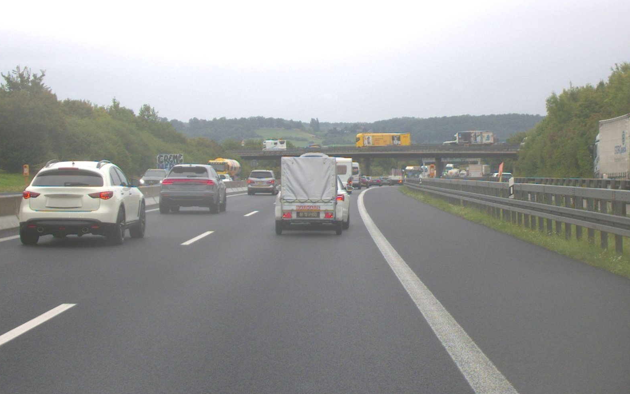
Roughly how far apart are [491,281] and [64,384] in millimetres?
9995

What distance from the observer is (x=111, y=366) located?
10.6m

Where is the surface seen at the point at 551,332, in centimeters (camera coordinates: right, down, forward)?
(225, 128, 1303)

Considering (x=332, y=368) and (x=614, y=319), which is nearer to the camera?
(x=332, y=368)

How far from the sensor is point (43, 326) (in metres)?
13.0

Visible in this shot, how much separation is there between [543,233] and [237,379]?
73.7 ft

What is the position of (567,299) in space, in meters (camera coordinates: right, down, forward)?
(3.00, 1.21, 16.22)

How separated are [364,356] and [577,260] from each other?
12.6m

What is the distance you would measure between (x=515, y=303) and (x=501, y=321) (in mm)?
1672

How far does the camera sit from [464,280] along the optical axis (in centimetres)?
1861

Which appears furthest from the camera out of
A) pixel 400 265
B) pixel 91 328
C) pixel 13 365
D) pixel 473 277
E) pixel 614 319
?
pixel 400 265

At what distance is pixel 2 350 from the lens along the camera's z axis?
1140 cm

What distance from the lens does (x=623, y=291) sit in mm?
17225

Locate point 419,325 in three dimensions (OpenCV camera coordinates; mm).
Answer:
(1010, 1237, 13245)

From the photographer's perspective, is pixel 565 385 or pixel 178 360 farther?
pixel 178 360

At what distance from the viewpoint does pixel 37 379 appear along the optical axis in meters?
9.72

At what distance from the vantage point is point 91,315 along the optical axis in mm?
14400

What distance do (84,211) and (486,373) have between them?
16.1 m

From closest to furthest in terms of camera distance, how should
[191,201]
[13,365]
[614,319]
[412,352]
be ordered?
[13,365] < [412,352] < [614,319] < [191,201]

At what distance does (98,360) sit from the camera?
11029 mm

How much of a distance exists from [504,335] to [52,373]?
4.51 m

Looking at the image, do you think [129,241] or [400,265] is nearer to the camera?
[400,265]

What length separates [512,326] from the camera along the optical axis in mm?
13415
